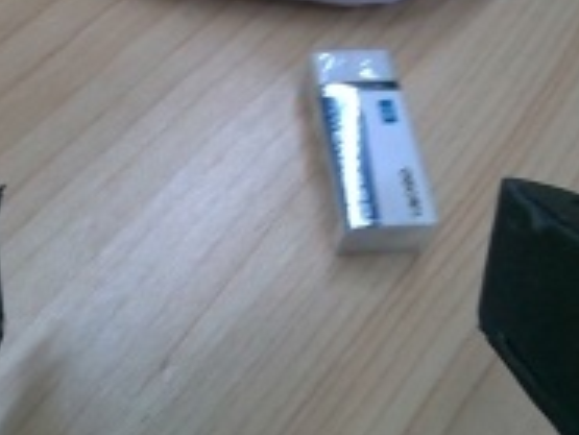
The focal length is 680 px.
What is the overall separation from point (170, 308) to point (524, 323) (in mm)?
61

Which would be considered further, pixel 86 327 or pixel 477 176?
pixel 477 176

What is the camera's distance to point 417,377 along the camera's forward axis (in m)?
0.13

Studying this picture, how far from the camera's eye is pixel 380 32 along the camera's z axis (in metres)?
0.17

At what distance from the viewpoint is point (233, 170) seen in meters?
0.14

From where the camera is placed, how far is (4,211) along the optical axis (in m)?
0.13

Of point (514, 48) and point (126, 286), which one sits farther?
point (514, 48)

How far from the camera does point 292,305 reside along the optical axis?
0.426 feet

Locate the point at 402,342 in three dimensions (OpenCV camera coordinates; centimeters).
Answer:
(2.1, 2.3, 13.0)

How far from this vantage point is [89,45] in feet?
0.49

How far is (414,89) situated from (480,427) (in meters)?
0.07

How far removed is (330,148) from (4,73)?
7.3 centimetres

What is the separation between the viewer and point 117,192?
0.441ft

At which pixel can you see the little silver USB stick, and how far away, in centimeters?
(377, 151), 13.6 centimeters

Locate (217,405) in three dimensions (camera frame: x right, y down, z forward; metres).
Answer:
(-0.013, 0.033, 0.119)

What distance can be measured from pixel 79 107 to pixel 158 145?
19mm

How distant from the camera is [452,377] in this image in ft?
0.42

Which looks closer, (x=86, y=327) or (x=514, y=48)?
(x=86, y=327)
